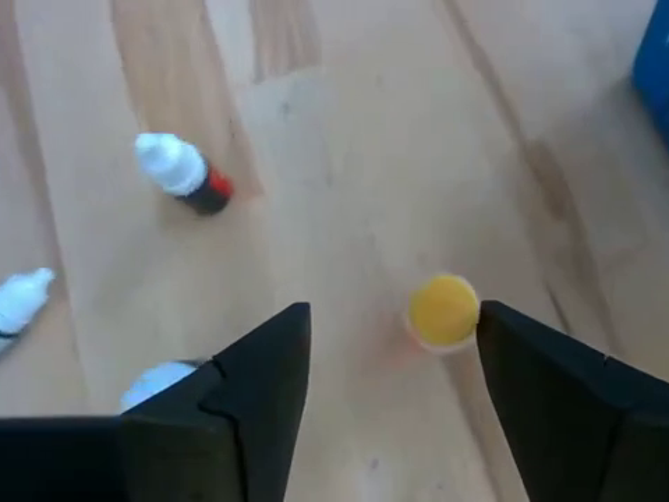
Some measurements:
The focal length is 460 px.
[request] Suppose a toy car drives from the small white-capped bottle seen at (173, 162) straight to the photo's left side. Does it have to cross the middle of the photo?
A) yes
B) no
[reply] B) no
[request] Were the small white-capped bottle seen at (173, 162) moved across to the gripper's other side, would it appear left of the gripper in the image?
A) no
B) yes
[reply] A) no
